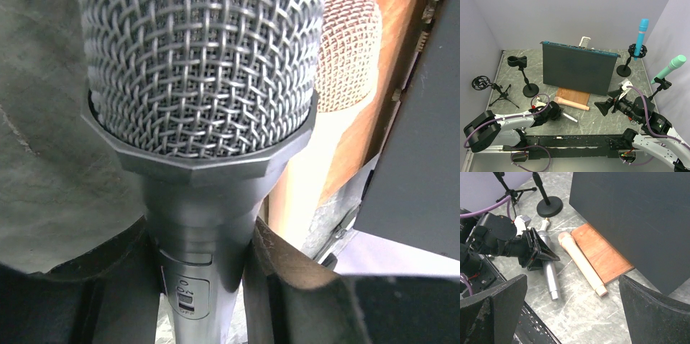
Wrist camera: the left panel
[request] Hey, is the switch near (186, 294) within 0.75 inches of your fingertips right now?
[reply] nope
